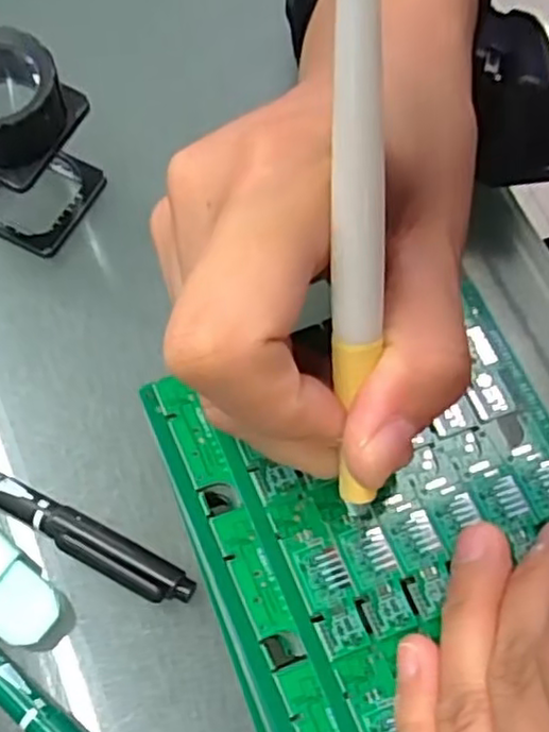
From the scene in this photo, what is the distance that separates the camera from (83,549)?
0.202 m

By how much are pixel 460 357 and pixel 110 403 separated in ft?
0.417

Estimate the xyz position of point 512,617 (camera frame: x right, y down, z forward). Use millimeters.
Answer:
(53, 57, 155)

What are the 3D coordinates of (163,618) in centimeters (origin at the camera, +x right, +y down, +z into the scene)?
(-3.3, 7.6, 20.4)

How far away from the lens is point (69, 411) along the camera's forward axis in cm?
23.6

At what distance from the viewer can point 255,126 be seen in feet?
0.502

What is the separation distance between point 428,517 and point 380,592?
2.4cm

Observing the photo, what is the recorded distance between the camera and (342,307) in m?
0.149

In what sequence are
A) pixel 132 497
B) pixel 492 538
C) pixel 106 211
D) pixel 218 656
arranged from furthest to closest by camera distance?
pixel 106 211 > pixel 132 497 > pixel 218 656 > pixel 492 538

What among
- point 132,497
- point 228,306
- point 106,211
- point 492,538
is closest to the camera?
point 228,306

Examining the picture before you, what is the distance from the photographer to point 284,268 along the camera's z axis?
13.5 cm

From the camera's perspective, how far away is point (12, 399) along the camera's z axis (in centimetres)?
23.7

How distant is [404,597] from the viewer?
0.581 ft

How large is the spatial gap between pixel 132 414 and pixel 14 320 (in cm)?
5.6

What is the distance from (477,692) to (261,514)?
6.9 cm

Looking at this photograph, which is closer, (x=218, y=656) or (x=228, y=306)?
(x=228, y=306)

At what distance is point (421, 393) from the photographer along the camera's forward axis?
0.150 meters

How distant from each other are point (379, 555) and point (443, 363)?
0.059 meters

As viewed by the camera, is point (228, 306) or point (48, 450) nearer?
point (228, 306)

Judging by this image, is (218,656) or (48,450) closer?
(218,656)

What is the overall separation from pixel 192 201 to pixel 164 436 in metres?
0.067

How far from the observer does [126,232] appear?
0.272m

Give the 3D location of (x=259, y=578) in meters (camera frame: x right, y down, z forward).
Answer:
(-0.004, 0.056, 0.178)
